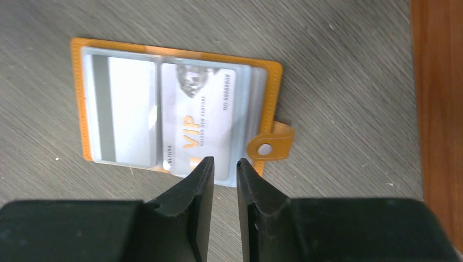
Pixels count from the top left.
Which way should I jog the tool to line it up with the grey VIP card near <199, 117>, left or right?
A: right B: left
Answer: B
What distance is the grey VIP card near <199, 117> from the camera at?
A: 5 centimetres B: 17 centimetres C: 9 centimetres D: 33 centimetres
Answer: B
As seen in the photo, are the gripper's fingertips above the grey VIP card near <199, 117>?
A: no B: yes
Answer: A
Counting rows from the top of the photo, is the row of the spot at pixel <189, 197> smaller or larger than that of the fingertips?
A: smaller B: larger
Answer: B
